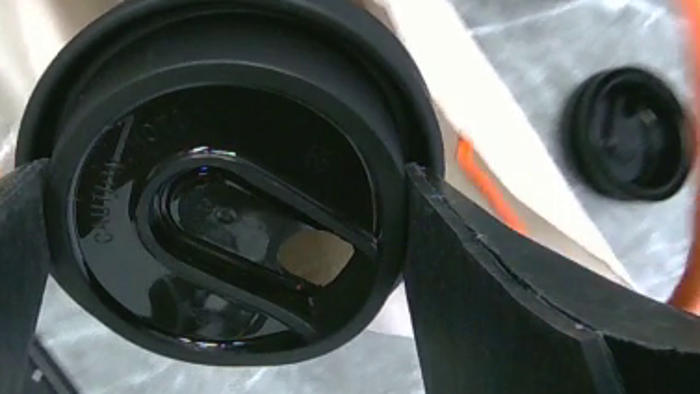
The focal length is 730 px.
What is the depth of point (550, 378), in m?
0.07
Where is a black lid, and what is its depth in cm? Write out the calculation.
Location: (626, 125)
Edges: (627, 67), (627, 199)
Size in the image = 199 - 67 = 132 px
Physical size ~ 8.6 cm
Depth = focal length * physical size / size in the image = 730 * 8.6 / 132 = 47.6 cm
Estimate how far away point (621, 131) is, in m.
0.49
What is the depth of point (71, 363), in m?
0.42
